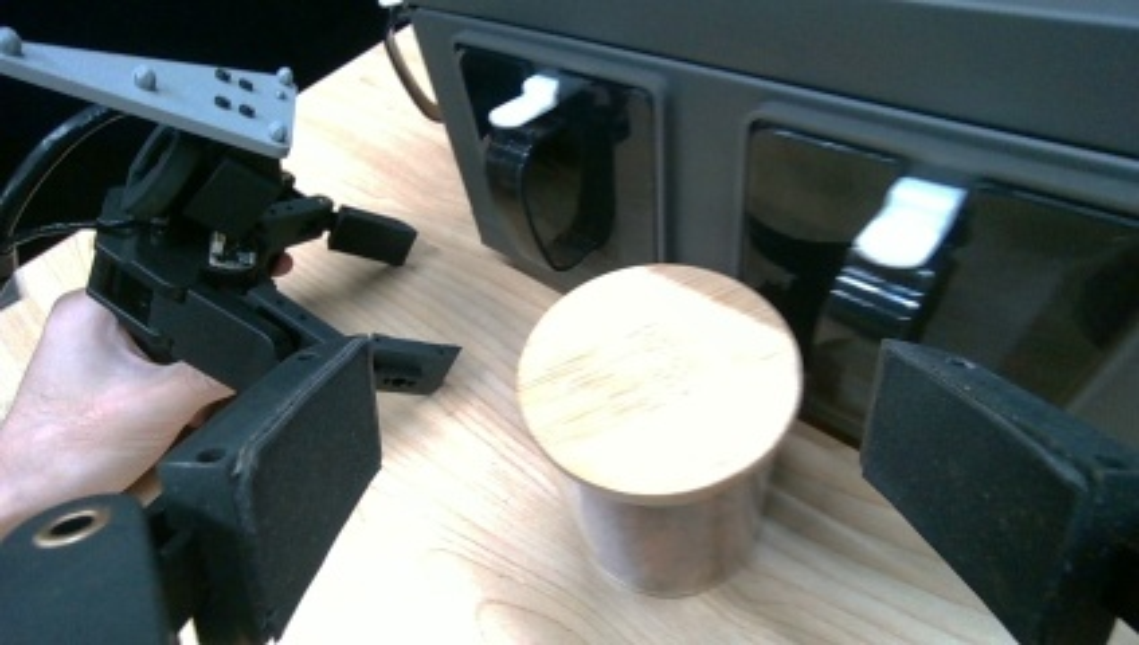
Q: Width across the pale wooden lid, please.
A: 0.065 metres.
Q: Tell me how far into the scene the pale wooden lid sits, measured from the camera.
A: 0.140 metres.
